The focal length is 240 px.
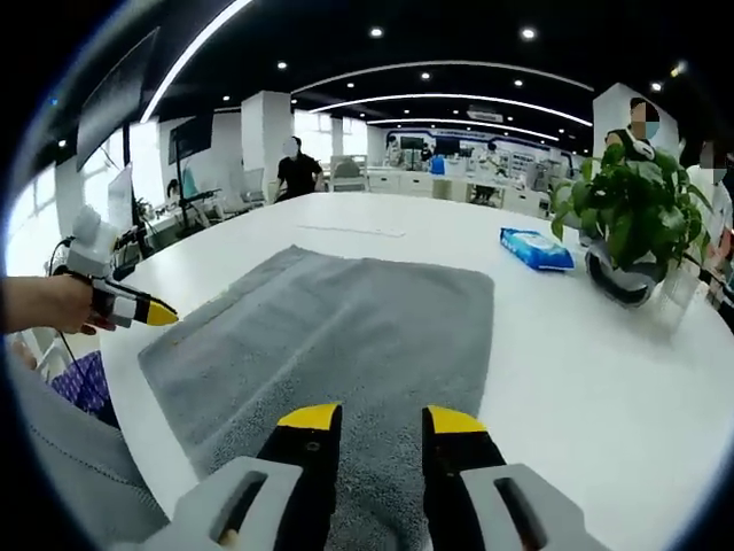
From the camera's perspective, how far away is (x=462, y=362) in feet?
0.67

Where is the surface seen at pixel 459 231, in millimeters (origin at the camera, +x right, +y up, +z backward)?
(204, 155, -566)

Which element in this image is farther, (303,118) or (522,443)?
(303,118)

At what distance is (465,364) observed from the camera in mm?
200

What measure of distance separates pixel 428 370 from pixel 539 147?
7177 millimetres

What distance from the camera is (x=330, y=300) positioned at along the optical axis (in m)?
0.29

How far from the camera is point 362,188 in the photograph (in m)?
2.61

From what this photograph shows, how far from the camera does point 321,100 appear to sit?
3811 millimetres

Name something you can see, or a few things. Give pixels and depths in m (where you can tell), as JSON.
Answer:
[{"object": "blue packet", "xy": [536, 249], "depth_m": 0.376}, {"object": "potted plant", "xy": [637, 225]}, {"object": "towel", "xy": [356, 333], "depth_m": 0.237}]

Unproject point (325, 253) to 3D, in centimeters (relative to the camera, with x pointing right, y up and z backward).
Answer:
(-9.7, 7.5, -43.9)

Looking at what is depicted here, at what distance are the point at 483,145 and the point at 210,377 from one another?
21.859 feet

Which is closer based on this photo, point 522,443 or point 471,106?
point 522,443

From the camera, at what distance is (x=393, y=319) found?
0.836ft

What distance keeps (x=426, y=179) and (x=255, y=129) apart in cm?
278.7

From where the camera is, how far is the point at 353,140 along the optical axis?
5.59m

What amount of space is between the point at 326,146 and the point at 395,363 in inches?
249.39

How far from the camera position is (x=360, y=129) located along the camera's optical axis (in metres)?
5.56

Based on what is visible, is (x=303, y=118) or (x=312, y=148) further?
(x=312, y=148)
